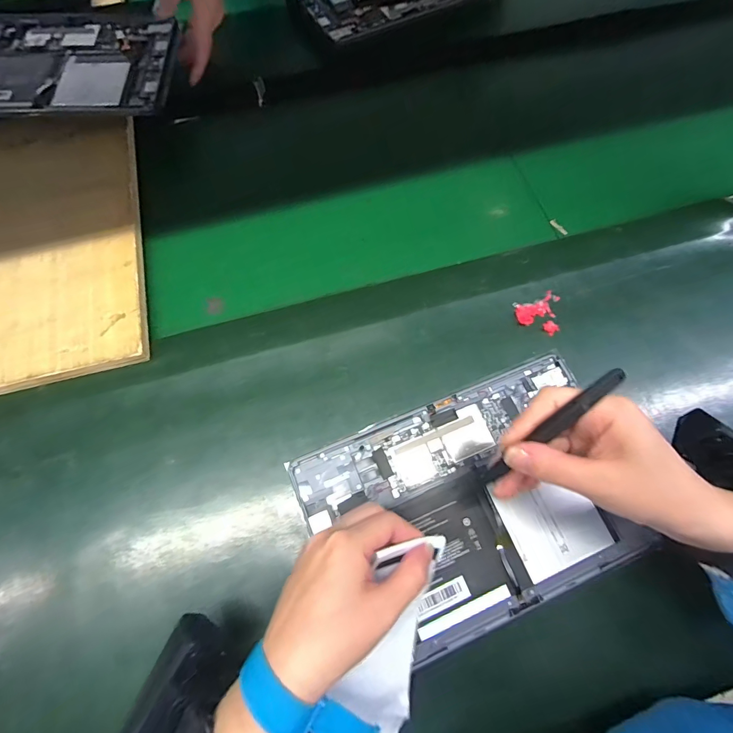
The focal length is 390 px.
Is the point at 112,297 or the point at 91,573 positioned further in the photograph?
the point at 112,297

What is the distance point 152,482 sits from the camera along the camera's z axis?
329mm

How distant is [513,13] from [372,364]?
150.4 cm

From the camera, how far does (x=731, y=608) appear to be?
25.6 centimetres

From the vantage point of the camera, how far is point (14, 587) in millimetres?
304

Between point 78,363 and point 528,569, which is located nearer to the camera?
point 528,569

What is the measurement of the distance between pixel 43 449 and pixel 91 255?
7.29 inches

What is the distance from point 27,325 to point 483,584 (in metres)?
0.45

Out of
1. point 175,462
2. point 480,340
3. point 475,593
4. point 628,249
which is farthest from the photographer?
point 628,249

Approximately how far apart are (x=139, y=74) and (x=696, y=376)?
26.15 inches

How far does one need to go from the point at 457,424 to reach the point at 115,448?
290 millimetres

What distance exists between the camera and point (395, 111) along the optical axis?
2.185 ft

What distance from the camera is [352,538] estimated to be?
0.23m

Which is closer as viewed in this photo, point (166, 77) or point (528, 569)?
point (528, 569)

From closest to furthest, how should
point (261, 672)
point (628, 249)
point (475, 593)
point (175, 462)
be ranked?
point (261, 672) < point (475, 593) < point (175, 462) < point (628, 249)

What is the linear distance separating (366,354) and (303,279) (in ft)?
0.38

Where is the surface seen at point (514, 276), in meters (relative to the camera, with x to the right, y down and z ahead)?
(0.150, -0.091, 0.398)

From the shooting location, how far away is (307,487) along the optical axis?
0.31 meters

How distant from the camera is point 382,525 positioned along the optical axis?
25.2cm

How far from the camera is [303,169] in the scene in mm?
711

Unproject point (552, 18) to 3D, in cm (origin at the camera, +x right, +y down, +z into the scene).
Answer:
(57.6, -107.7, 122.2)

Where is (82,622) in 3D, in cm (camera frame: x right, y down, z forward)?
(-21.8, 19.6, 30.2)

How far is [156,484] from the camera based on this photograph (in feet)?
1.08
